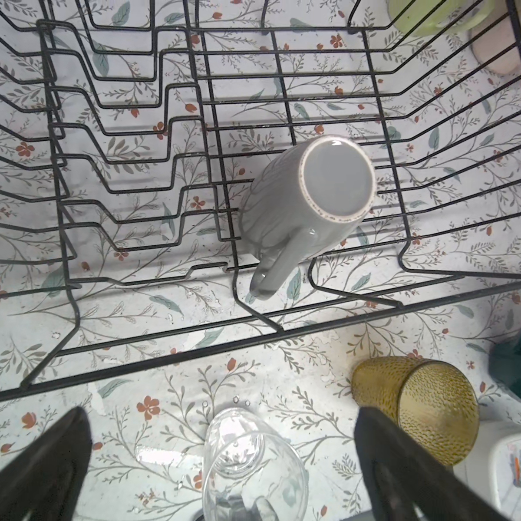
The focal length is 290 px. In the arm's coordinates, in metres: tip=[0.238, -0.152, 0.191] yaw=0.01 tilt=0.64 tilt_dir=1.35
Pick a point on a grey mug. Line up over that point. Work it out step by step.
Grey mug: at (308, 203)
Going straight down, the gripper lands at: (198, 346)
Offset right in the image ~ 0.056 m
Offset up in the image ~ 0.091 m
Image right, in the arm's axes = (cos(yaw), sin(yaw)) = (cos(0.01), sin(0.01)) = (1.000, 0.010)
Image up, in the arm's axes = (-sin(yaw), cos(yaw)) = (-0.010, 1.000)
Move = offset right * image right + offset up * image up = 0.056 * (1.000, 0.010) + 0.091 * (-0.010, 1.000) = (0.055, 0.092) m
New position = tip + move = (0.238, -0.152) + (0.055, 0.092) = (0.293, -0.060) m
Length of the move = sqrt(0.055**2 + 0.092**2) = 0.107 m
Lined up before the move (within 0.02 m)? 0.107 >= 0.02, so no
